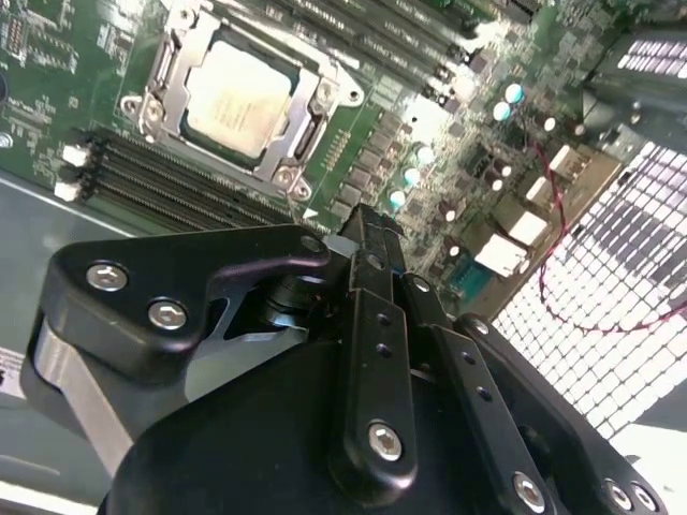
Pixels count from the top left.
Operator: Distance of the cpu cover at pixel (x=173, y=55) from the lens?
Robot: 191 mm.
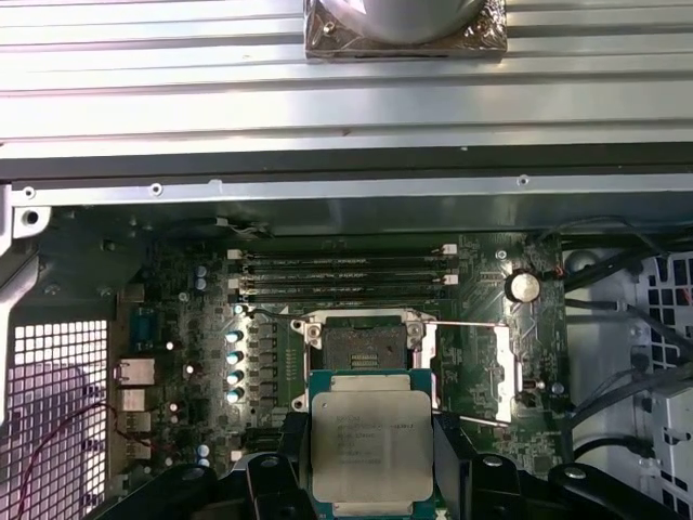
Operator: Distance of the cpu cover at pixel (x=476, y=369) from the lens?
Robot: 300 mm.
